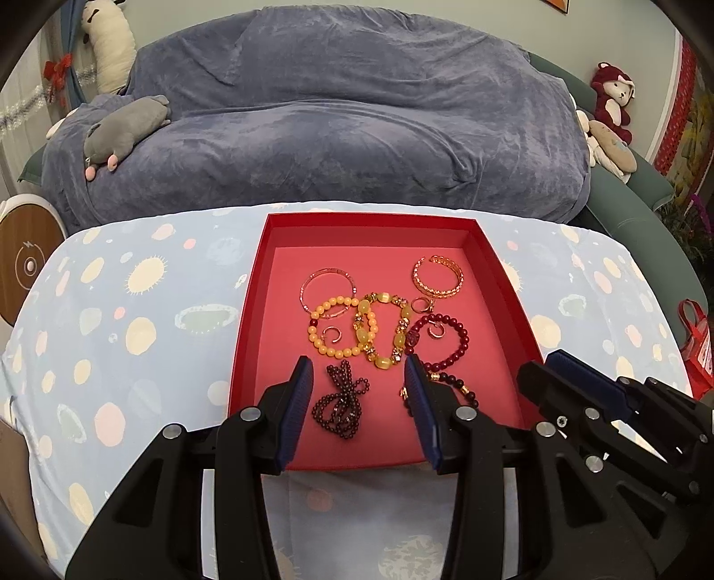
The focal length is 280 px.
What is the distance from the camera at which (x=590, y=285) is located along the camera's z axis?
318 millimetres

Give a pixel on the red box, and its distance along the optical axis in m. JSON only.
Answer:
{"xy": [249, 330], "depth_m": 0.209}

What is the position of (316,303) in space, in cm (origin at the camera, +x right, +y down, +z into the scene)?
(-4.0, 1.3, 26.8)

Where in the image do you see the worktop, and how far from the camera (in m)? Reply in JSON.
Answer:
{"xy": [134, 338], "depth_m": 0.220}

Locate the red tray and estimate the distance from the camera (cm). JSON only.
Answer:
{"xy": [249, 307], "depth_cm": 21.3}

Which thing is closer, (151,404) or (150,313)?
(151,404)

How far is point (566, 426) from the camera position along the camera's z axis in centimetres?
7.3

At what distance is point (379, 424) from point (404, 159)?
71.9 cm

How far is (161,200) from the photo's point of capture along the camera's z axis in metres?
0.668

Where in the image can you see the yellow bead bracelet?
[337, 328]

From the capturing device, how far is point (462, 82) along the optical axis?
33.95 inches

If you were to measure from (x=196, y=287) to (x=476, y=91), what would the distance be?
4.066ft

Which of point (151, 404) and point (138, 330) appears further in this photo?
point (138, 330)

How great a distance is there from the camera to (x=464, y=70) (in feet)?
2.801

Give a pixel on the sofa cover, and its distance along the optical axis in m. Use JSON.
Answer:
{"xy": [357, 111], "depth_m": 0.787}

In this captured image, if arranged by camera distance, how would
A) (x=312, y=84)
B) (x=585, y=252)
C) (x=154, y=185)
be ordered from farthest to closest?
(x=312, y=84) > (x=154, y=185) > (x=585, y=252)

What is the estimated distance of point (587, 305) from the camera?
0.292 m

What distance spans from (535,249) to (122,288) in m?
0.591

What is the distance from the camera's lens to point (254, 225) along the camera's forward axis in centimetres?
34.2

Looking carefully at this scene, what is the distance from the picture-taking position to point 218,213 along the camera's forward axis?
0.358 metres

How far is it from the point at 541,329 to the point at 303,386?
286mm

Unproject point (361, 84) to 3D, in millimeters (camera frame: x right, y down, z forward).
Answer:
(15, -803, 855)

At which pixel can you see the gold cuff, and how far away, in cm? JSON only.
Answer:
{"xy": [438, 277], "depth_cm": 30.1}
